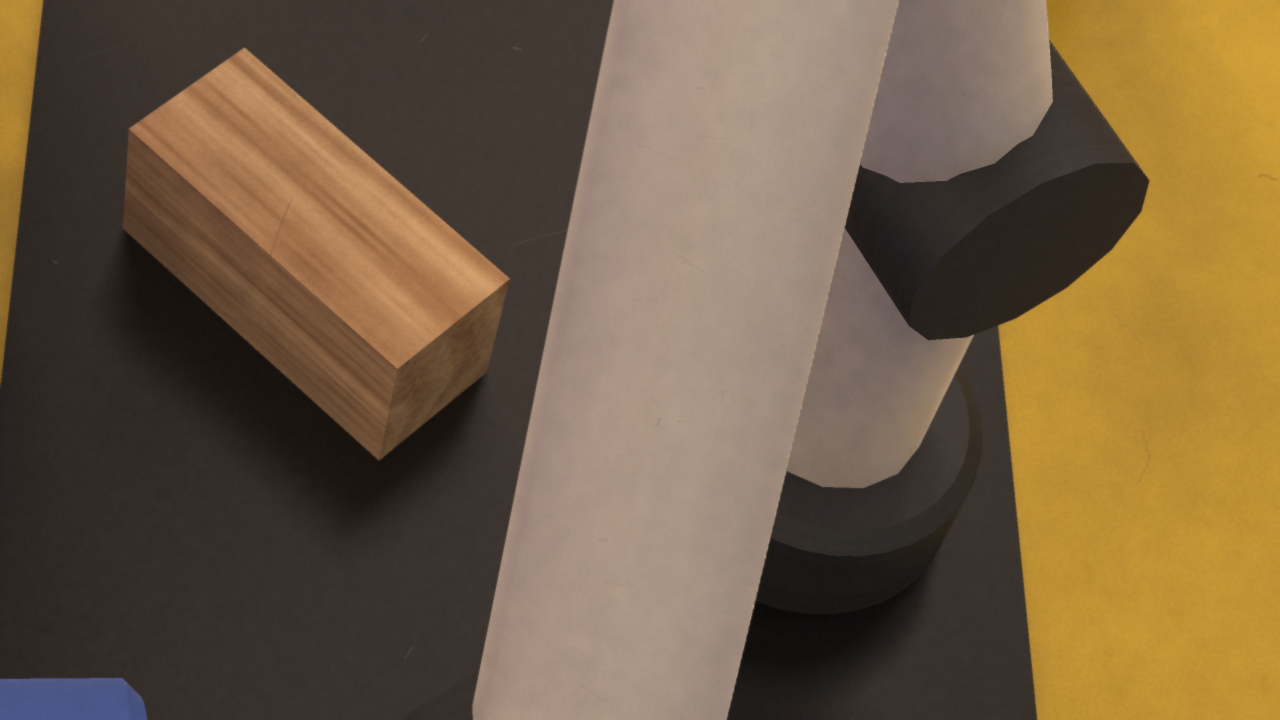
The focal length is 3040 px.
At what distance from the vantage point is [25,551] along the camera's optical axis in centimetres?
66.0

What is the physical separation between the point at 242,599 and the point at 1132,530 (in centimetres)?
20.9

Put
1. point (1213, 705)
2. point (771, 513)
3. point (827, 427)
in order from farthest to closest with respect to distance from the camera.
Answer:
point (1213, 705), point (827, 427), point (771, 513)

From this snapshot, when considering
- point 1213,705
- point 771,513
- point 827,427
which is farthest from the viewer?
point 1213,705

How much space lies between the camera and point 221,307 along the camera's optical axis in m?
0.70

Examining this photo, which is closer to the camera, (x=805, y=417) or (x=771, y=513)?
(x=771, y=513)

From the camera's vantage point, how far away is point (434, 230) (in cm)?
67.6

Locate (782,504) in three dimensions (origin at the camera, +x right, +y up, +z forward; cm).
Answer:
(3.1, -3.1, 65.8)

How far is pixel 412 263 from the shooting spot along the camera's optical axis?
67.0 centimetres

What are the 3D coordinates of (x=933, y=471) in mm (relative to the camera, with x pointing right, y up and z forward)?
(65, -25, 670)

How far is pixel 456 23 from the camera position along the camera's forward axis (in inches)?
29.87

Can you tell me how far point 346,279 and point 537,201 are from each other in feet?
0.27

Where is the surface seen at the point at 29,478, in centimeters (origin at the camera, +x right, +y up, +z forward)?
(-13.4, -2.6, 66.9)

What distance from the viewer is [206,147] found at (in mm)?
677

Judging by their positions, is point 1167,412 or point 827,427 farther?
point 1167,412

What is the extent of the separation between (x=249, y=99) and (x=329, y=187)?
0.096 feet

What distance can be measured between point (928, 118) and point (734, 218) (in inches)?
4.34

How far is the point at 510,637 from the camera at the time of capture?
1.558 ft

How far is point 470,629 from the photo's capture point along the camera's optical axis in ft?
2.19

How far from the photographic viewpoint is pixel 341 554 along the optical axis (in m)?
0.67

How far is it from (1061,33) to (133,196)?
0.25 m

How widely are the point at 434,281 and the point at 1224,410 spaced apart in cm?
20.1
